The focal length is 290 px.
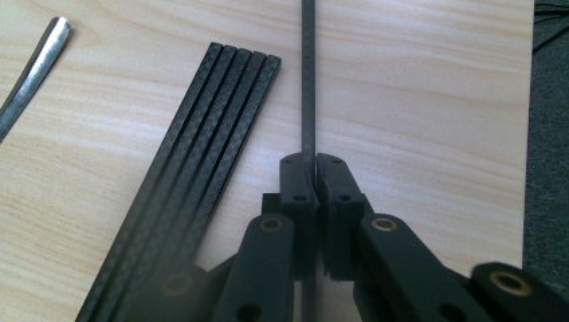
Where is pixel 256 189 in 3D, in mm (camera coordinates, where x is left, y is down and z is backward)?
(11, 12, -114)

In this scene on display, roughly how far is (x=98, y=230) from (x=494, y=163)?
0.16 metres

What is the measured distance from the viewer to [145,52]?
0.429ft

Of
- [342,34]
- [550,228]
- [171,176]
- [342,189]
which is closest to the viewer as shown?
[342,189]

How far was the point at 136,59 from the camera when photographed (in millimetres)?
130

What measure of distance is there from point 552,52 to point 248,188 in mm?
1127

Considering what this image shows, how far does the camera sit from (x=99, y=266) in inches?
4.19

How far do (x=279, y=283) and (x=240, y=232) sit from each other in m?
0.06

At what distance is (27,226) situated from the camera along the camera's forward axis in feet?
0.36

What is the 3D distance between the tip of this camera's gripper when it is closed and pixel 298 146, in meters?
0.01

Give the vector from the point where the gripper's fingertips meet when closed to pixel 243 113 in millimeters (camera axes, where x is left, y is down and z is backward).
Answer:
(25, -26, -6)

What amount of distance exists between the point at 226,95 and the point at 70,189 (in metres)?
0.07

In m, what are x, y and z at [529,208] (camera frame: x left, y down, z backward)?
(-0.612, 0.121, -0.722)

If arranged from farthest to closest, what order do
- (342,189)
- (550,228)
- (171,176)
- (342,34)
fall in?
(550,228) > (342,34) > (171,176) > (342,189)

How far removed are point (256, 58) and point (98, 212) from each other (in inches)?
3.48

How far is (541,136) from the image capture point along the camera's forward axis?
0.77 m

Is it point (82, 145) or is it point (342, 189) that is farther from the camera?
point (82, 145)

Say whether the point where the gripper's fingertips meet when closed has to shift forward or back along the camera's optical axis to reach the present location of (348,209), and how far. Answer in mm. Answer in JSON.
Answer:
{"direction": "back", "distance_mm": 39}

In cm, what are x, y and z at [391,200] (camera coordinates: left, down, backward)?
(-4.1, 1.6, -11.3)

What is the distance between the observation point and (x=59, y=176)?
0.12m

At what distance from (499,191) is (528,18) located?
86 millimetres

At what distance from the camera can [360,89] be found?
4.95 inches

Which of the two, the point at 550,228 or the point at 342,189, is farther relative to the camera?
the point at 550,228

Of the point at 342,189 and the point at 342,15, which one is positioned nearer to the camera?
the point at 342,189

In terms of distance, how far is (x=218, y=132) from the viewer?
11.6cm

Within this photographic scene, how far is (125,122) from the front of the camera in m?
0.12

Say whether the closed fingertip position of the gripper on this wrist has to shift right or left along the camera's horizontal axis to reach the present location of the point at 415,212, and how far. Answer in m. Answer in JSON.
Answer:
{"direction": "right", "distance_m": 0.041}
